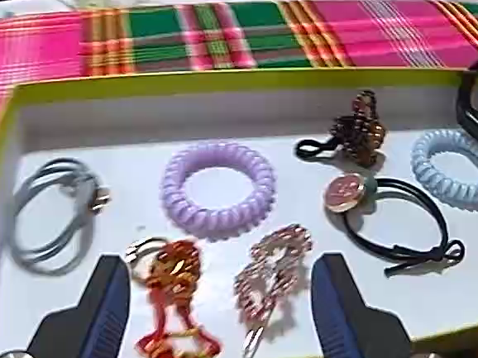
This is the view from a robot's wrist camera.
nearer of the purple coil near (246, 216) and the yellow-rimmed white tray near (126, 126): purple coil
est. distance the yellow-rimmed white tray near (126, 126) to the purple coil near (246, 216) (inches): 3.2
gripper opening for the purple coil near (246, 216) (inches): 2.0
